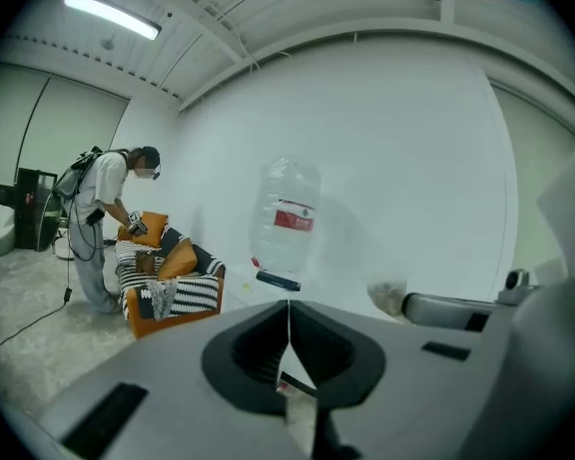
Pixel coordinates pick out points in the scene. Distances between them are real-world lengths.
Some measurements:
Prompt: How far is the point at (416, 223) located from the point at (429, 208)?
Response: It's about 3.7 in.

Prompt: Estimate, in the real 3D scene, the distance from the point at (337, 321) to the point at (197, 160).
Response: About 80.7 in apart.

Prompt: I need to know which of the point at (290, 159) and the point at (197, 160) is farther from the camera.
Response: The point at (197, 160) sits farther back.

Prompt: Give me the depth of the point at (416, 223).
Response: Estimated at 20.9 in.

